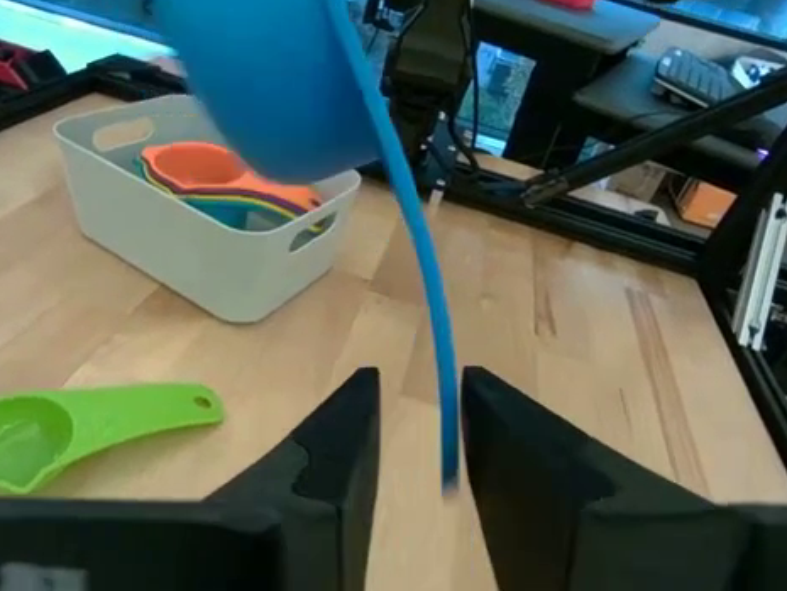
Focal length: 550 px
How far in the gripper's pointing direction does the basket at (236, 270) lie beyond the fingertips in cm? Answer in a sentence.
For the fingertips to be even with the basket at (236, 270), the arm must advance 23.3 centimetres.
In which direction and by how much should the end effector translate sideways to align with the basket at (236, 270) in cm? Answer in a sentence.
Lining my fingers up with the basket at (236, 270) takes a sideways move of 9.4 centimetres left.
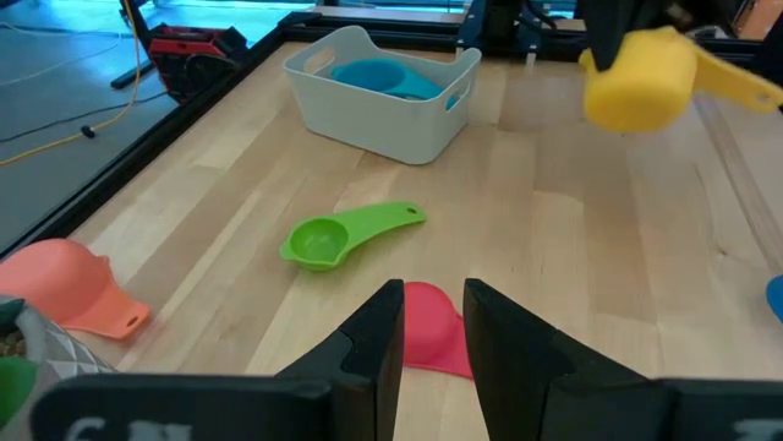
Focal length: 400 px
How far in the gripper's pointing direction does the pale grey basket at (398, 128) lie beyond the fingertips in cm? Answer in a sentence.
For the fingertips to be even with the pale grey basket at (398, 128), the arm must advance 31.2 centimetres.
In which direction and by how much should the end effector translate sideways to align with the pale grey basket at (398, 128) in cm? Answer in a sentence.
Lining my fingers up with the pale grey basket at (398, 128) takes a sideways move of 0.8 centimetres left.
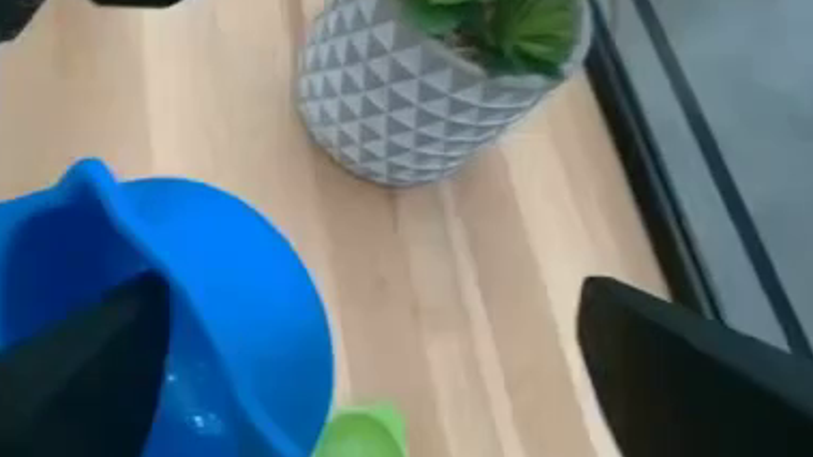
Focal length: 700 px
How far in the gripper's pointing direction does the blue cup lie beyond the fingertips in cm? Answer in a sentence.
For the fingertips to be even with the blue cup, the arm must advance 1.5 centimetres.
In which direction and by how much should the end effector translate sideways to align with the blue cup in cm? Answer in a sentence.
Lining my fingers up with the blue cup takes a sideways move of 6.0 centimetres left.
